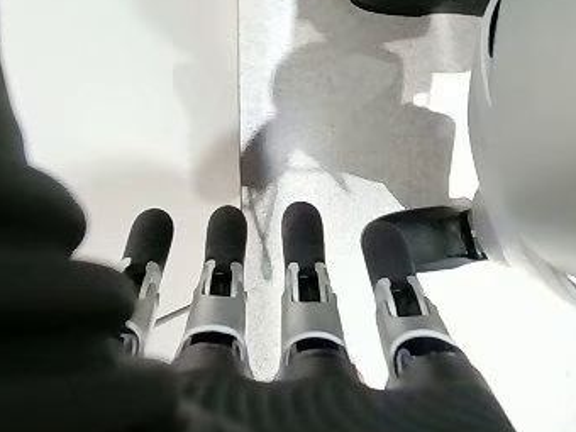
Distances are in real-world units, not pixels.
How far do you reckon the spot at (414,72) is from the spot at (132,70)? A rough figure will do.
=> 404 mm
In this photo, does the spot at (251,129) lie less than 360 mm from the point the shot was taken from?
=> nope
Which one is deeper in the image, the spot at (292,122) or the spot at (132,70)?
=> the spot at (292,122)
